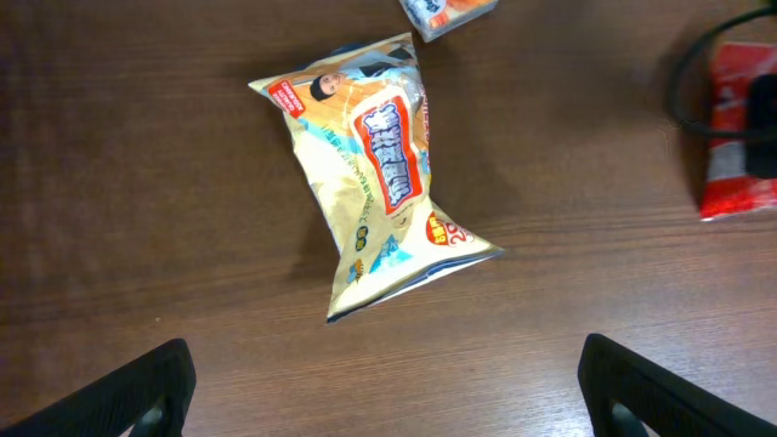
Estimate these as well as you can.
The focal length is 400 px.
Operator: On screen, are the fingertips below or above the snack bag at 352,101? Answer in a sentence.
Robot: In the image, the fingertips are below the snack bag at 352,101.
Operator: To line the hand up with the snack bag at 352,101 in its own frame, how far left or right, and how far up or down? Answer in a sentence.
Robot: Move the gripper 2.6 cm to the left and 2.4 cm up.
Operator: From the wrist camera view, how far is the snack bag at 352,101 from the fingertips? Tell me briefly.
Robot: Something like 22.1 cm.
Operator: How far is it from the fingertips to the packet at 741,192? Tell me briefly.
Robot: About 40.1 cm straight-line.
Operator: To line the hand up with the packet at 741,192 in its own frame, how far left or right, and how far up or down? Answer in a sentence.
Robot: The sideways and vertical offset from the gripper's axis to the packet at 741,192 is 30.9 cm to the right and 5.7 cm down.
